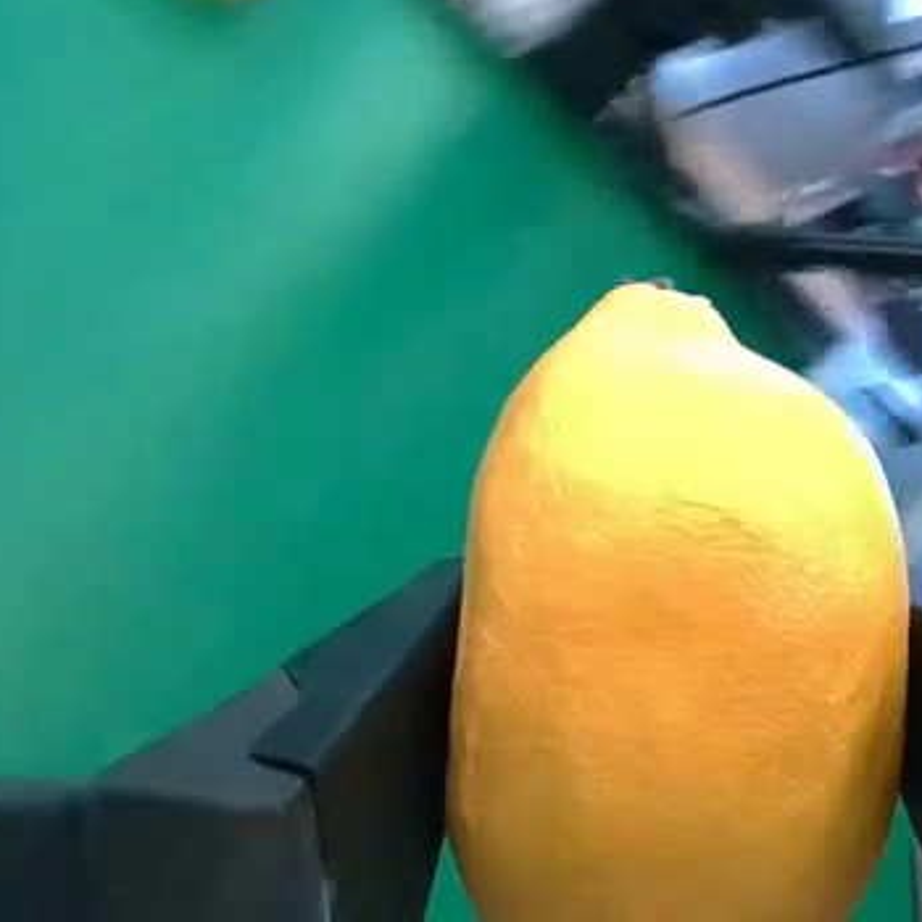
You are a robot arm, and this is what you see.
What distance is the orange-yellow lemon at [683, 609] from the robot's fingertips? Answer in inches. 1.4 in
